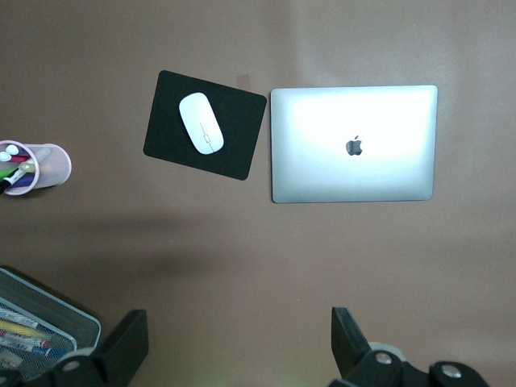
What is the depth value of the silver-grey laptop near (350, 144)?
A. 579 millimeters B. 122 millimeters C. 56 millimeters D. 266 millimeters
A.

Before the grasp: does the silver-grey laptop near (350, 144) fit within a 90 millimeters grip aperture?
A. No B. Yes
A.

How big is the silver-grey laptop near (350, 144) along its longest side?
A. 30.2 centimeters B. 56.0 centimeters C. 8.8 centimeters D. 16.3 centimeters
A.

